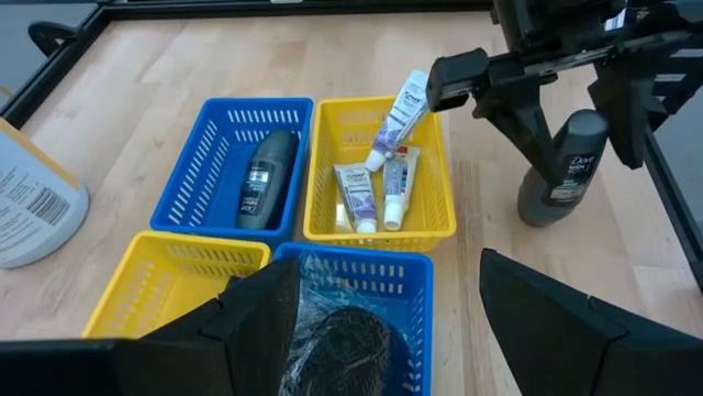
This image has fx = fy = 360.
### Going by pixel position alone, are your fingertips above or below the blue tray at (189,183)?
below

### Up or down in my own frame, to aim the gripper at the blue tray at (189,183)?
down

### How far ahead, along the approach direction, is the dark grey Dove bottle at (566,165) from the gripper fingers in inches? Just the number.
5.8

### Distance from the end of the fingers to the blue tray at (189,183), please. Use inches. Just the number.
10.7

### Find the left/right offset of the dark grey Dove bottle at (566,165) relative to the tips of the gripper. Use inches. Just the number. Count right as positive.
5.5

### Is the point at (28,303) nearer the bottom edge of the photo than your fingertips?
yes

